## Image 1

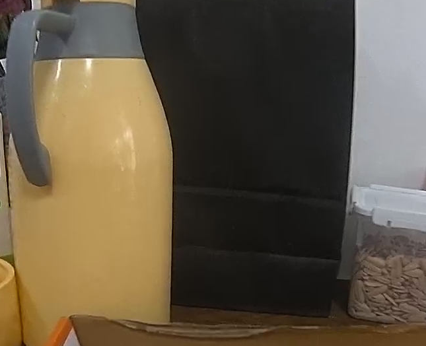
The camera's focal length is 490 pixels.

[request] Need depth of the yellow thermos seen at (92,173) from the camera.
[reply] approximately 354 millimetres
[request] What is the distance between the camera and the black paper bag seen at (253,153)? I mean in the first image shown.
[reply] approximately 489 millimetres
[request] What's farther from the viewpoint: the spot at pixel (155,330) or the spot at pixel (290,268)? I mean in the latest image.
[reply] the spot at pixel (290,268)
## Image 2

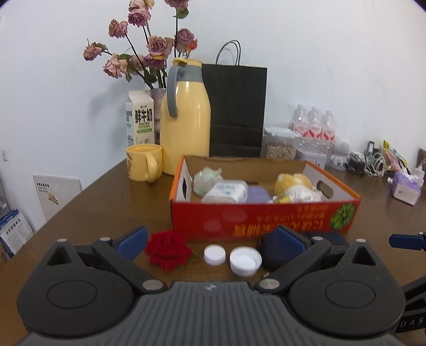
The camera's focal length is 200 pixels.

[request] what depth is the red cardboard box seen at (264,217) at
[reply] approximately 271 millimetres
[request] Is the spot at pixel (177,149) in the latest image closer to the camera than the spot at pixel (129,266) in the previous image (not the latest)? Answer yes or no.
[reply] no
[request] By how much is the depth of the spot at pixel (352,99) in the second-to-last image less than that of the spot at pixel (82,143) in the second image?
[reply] 309 millimetres
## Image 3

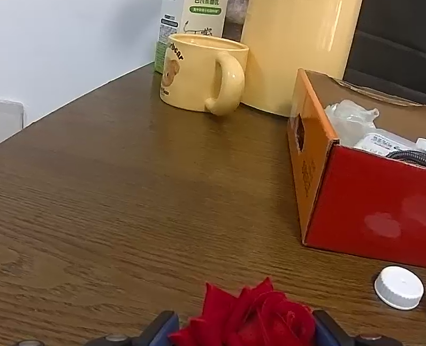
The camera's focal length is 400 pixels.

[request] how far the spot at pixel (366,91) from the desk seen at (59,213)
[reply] approximately 333 millimetres
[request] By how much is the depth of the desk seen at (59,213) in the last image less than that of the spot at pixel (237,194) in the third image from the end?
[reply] 256 millimetres
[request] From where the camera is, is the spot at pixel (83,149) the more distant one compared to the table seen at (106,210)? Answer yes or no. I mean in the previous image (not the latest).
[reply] yes
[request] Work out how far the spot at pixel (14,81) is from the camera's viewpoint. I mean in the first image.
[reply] approximately 302 millimetres
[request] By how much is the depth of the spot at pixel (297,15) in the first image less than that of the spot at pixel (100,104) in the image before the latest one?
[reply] 249 millimetres
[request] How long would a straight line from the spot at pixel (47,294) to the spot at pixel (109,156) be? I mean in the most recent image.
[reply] approximately 160 millimetres
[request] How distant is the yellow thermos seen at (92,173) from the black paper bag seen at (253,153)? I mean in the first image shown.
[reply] approximately 188 millimetres
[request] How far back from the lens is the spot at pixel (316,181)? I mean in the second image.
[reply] approximately 433 millimetres
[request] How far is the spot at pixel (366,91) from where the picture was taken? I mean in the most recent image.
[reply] approximately 410 millimetres
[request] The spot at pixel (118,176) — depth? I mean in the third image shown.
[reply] approximately 292 millimetres
